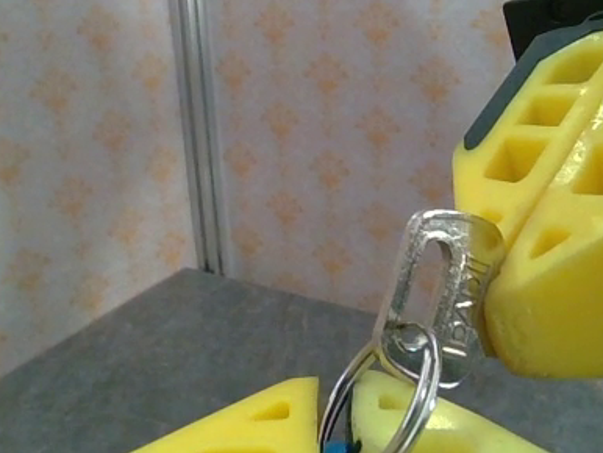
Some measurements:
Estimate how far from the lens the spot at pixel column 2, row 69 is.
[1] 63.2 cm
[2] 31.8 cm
[1]
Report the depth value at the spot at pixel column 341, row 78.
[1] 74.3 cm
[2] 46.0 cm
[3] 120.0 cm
[1]
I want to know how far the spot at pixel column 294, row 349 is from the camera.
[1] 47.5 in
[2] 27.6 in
[2]
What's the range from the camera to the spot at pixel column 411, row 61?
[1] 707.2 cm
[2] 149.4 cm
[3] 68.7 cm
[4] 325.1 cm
[3]
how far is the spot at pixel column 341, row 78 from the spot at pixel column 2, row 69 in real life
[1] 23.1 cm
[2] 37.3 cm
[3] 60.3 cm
[2]
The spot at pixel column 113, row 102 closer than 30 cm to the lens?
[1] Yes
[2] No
[2]
